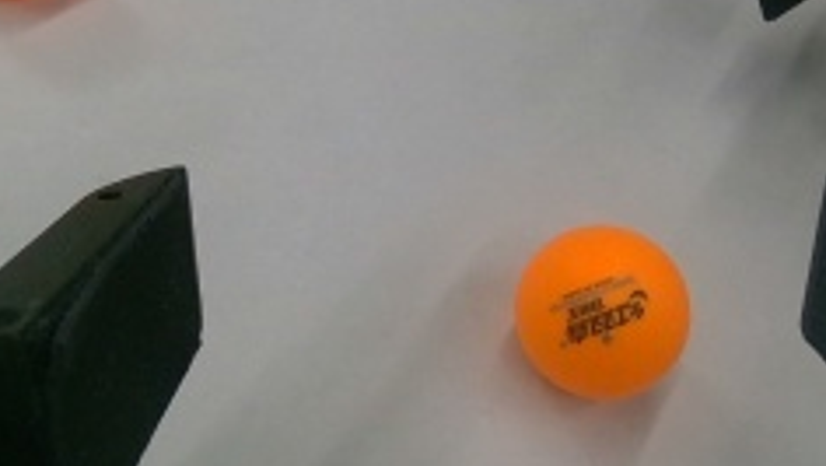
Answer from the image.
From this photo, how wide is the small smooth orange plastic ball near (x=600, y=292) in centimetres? Roughly 3.7 centimetres
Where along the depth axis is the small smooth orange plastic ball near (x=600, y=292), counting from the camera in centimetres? Roughly 16.0 centimetres
